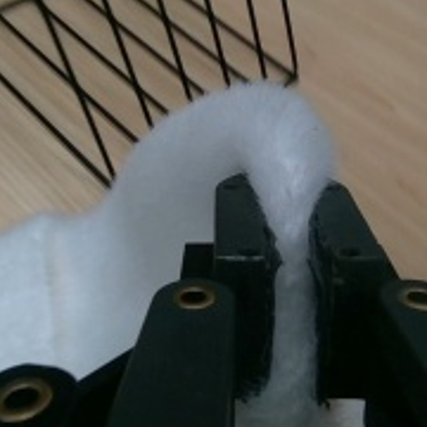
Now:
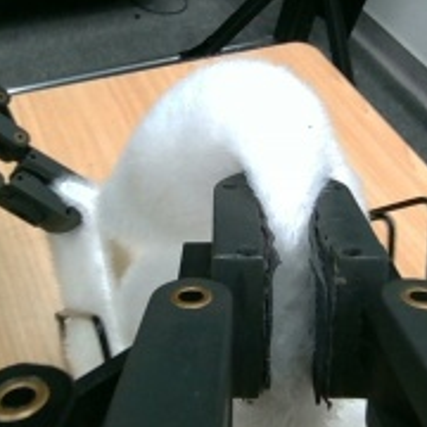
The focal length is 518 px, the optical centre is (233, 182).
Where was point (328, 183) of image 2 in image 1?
moved
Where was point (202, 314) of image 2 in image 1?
on the gripper
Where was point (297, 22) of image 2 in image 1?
out of view
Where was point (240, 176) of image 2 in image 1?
moved
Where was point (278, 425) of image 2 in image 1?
moved
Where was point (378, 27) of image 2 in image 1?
out of view
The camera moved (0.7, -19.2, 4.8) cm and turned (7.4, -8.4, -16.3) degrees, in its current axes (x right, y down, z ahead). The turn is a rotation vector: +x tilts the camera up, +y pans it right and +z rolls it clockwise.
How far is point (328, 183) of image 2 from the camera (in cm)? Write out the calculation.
In image 1: it moved, so can't triangulate
Depth ≈ 10.8 cm
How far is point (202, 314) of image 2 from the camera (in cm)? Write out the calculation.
In image 1: it moves with the camera, so can't triangulate
Depth ≈ 6.6 cm
